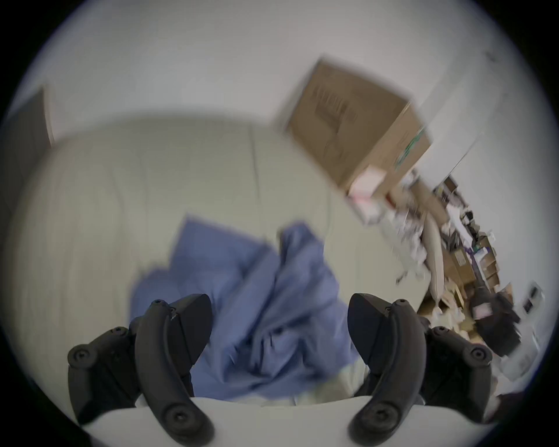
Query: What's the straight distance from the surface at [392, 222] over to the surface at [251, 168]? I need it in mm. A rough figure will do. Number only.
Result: 660
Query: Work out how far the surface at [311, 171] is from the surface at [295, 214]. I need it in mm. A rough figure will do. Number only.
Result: 319
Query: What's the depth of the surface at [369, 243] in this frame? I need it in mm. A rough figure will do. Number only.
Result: 572
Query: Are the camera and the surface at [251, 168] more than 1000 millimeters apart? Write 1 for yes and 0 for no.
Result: 0
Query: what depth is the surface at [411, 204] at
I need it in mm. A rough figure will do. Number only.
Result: 1065
